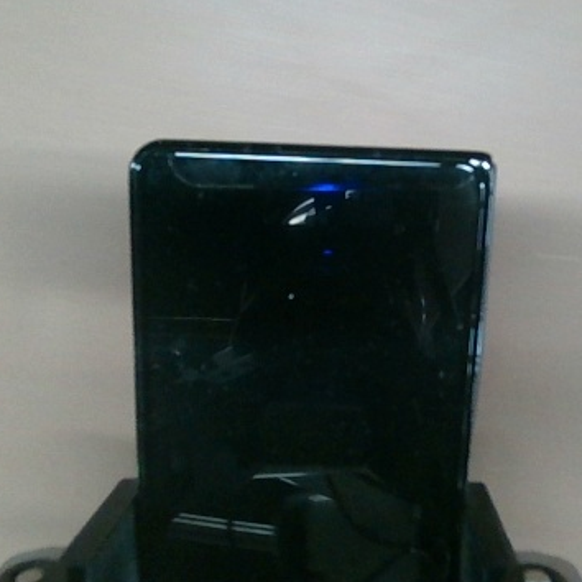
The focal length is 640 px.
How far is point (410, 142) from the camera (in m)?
0.171
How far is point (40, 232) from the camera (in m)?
0.176
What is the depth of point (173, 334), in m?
0.129
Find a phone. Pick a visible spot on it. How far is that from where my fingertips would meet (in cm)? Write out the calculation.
Where the fingertips would meet: at (307, 507), depth ≈ 16.4 cm
Phone: at (309, 277), depth ≈ 12.6 cm
Forward = object depth − fingertip depth = 12.6 − 16.4 = -3.8 cm
Right of the fingertips ≈ 0.3 cm
Down from the fingertips ≈ -5.9 cm
Total distance = √(forward² + right² + down²) = √((-3.8)² + 0.3² + (-5.9)²) = 7.0 cm
